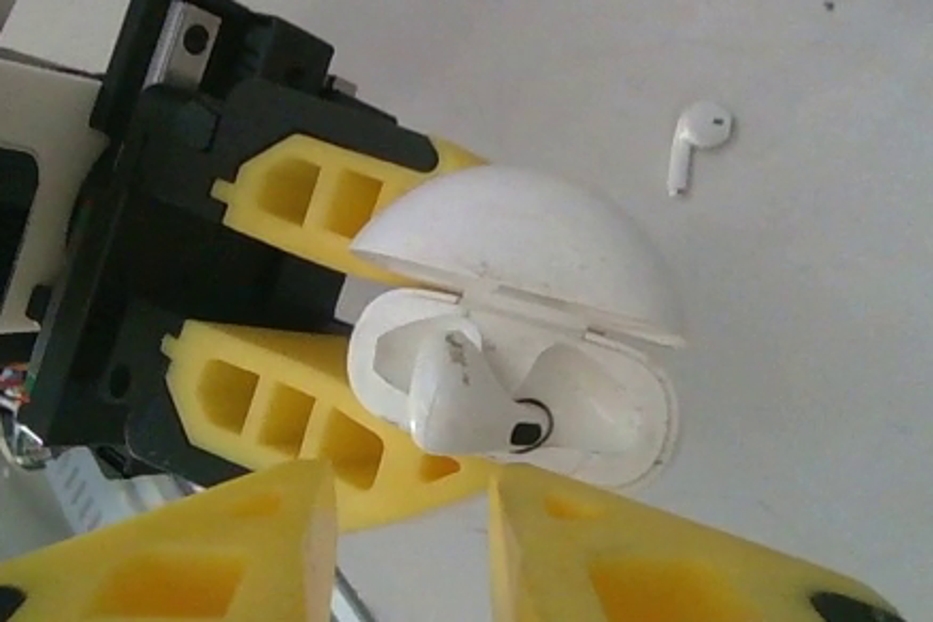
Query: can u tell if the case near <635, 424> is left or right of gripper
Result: right
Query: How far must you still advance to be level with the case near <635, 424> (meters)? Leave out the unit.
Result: 0.018
